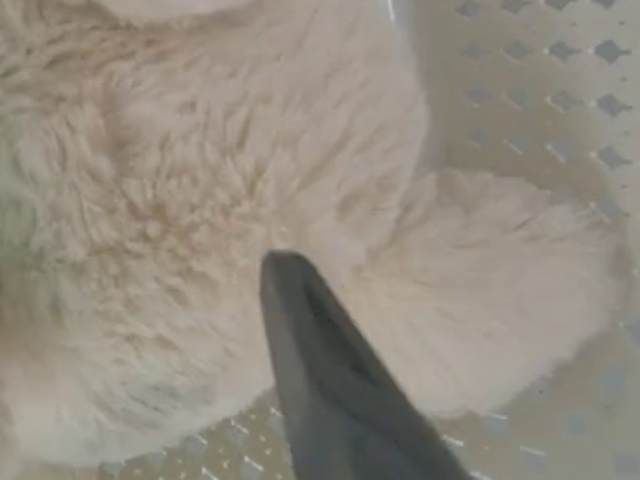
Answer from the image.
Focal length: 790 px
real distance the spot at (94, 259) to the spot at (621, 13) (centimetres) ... 12.8
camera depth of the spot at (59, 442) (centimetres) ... 14.3
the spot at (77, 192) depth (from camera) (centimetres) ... 12.8
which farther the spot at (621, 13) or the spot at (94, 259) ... spot at (621, 13)
